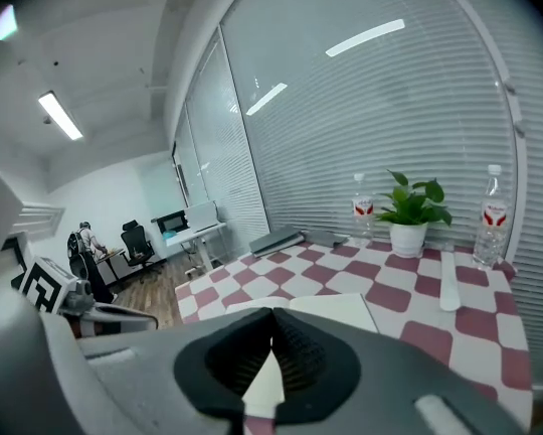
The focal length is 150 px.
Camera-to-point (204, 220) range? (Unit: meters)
~1.48 m
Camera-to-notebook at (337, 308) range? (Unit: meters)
~0.24 m
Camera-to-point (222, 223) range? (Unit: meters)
~1.67 m
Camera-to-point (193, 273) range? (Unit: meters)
~2.27 m
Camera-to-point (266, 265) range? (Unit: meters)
~0.49 m
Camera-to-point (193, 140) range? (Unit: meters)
~1.68 m
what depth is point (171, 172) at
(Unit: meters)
~3.16 m
